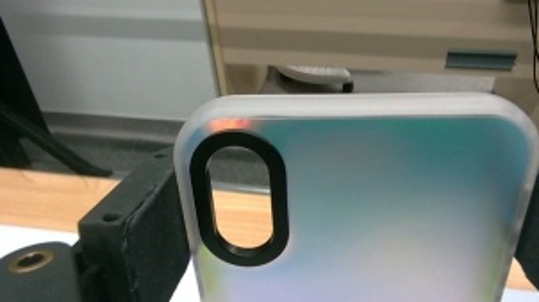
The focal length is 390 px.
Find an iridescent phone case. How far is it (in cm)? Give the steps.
Pixel: (373, 279)
Endpoints: (186, 224), (520, 224)
Apparent span = 520 - 186 = 334 px
Actual span ≈ 6.5 cm
Depth = focal length · actual span / apparent span = 390 · 6.5 / 334 = 7.6 cm
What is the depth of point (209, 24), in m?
1.34
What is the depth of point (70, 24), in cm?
139.4
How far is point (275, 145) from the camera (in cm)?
6.6
